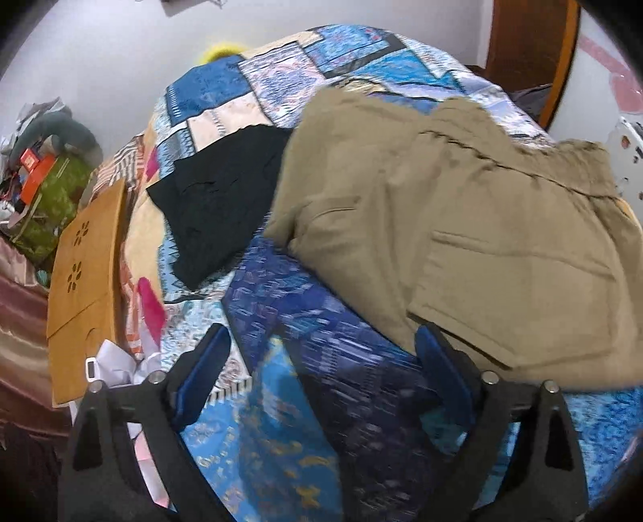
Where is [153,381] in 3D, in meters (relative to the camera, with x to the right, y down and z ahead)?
(-0.058, 0.042, 0.062)

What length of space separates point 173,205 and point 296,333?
12.78 inches

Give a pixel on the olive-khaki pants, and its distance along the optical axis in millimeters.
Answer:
(461, 225), 119 millimeters

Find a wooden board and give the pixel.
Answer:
(86, 277)

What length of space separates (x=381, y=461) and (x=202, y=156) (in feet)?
1.56

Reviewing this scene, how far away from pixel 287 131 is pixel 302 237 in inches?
11.77

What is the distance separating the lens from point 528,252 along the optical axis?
99mm

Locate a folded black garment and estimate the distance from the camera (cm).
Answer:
[221,201], 32.3 cm

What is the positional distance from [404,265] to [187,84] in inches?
26.33

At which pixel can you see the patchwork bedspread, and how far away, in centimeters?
[289, 345], 13.6 centimeters

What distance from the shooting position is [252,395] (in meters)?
0.16

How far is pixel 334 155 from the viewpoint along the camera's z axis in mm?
168

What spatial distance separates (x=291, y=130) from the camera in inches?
14.17

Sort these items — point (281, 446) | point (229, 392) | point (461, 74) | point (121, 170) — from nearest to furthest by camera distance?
point (281, 446) → point (229, 392) → point (461, 74) → point (121, 170)

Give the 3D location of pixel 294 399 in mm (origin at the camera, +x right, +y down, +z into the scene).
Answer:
(-15, 78, 121)

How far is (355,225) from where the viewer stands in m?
0.13

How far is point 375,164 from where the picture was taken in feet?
0.48

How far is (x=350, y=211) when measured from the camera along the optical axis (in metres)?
0.13

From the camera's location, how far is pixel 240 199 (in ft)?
1.05

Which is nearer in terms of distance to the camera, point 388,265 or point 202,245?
point 388,265

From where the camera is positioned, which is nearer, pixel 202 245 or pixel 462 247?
pixel 462 247
